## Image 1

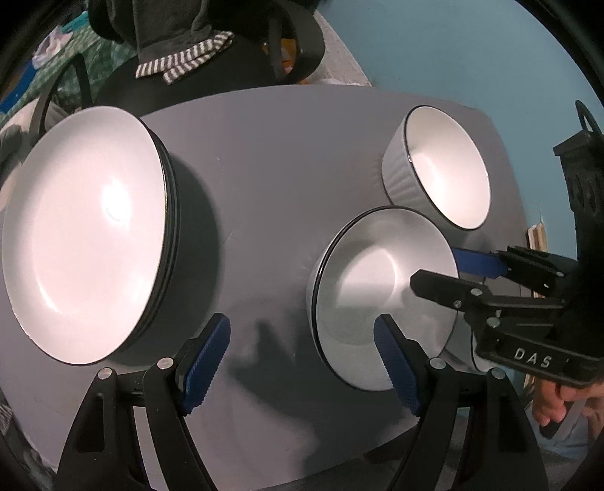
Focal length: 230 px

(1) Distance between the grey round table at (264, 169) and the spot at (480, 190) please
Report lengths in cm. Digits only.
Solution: 18.8
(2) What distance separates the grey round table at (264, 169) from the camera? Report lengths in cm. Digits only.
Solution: 17.9
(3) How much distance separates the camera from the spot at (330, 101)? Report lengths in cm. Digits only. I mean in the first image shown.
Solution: 19.7
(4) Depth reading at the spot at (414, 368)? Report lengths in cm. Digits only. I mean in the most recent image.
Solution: 7.0
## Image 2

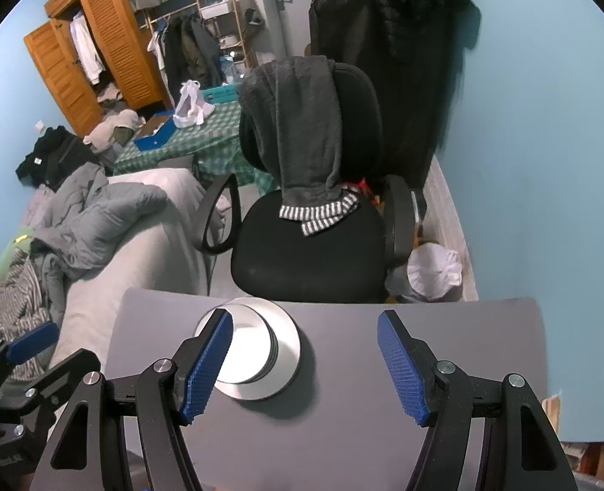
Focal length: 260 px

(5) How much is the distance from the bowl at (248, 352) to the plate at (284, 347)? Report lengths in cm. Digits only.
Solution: 8.7
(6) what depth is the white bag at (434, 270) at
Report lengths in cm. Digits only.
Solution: 79.0
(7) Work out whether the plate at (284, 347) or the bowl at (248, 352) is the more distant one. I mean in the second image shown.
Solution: plate
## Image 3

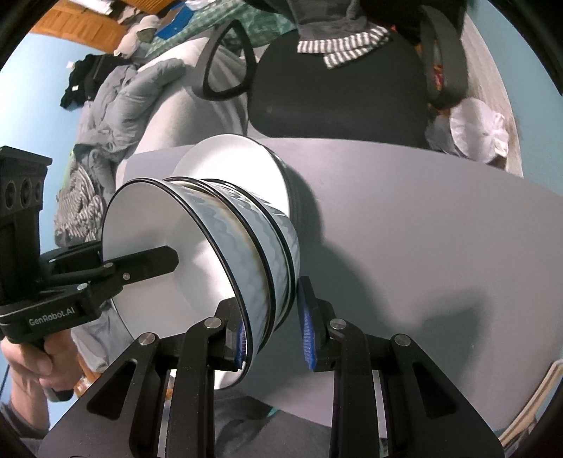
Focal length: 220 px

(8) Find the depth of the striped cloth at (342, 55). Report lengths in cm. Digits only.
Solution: 38.5
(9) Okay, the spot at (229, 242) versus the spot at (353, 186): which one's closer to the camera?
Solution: spot at (229, 242)
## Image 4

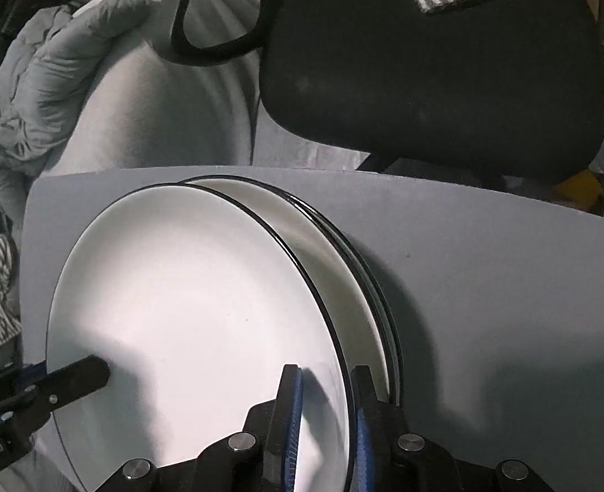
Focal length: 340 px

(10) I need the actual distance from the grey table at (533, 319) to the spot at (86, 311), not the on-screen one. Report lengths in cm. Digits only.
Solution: 21.2
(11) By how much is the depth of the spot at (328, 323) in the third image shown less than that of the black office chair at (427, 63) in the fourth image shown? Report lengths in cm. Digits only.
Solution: 27.1
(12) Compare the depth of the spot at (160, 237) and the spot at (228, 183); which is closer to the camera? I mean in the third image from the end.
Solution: spot at (228, 183)
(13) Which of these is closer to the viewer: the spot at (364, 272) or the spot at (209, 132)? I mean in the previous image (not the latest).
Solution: spot at (364, 272)
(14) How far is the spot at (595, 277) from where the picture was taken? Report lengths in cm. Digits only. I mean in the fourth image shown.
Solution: 10.4
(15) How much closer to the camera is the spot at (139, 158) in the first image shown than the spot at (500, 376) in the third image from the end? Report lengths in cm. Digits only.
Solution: 21.5
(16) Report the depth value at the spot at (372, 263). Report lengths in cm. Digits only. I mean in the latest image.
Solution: 14.7
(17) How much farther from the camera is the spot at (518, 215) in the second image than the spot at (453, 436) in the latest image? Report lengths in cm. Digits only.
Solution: 33.7
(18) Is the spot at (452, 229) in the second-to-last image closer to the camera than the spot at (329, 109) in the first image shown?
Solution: yep
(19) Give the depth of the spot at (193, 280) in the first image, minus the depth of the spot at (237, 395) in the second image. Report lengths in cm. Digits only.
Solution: -18.5
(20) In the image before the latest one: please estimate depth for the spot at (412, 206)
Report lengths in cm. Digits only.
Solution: 17.9
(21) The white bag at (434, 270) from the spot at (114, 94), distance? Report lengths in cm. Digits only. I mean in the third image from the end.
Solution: 272.6
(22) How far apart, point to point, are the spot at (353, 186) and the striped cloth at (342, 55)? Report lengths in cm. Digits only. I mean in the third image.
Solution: 42.8
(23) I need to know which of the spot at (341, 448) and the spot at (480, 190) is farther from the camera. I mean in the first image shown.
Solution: spot at (341, 448)
